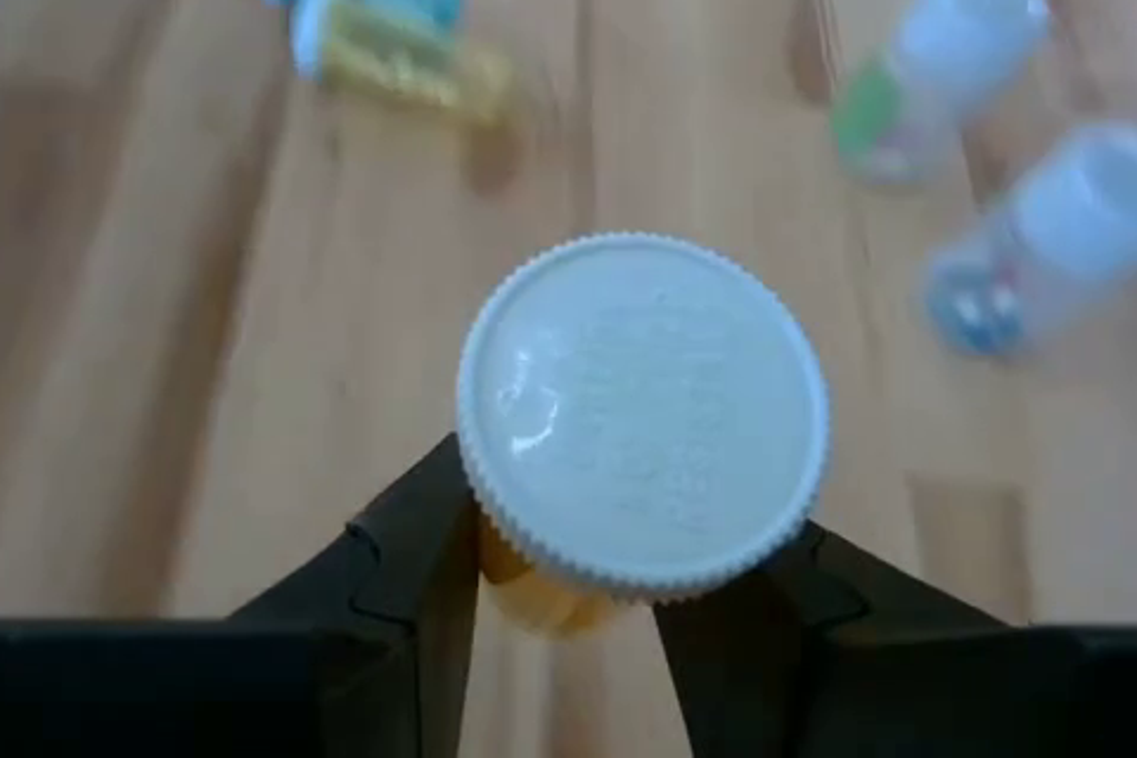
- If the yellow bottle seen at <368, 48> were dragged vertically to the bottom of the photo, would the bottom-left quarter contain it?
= yes
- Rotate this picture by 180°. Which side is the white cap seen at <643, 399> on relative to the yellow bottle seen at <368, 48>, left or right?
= left
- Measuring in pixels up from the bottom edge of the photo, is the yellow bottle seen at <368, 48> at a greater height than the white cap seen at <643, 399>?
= yes
